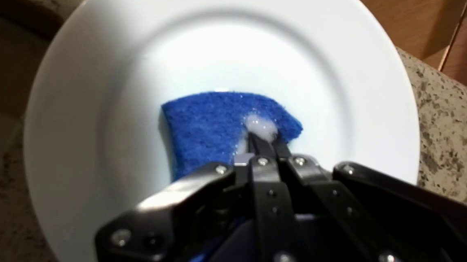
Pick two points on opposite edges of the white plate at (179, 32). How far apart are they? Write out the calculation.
True span ≈ 21.1 cm
Edges: (24, 135), (393, 46)
Span in the image = √((393 − 24)² + (135 − 46)²) = 380 px
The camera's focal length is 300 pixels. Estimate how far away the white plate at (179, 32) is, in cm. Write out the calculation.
Depth = focal length × true span ÷ span in the image = 300 × 21.1 ÷ 380 = 16.7 cm
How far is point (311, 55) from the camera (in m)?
0.18
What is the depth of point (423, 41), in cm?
44.8
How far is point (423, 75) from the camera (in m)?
0.21
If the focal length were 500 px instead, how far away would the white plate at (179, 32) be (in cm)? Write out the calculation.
Depth = focal length × true span ÷ span in the image = 500 × 21.1 ÷ 380 = 27.8 cm
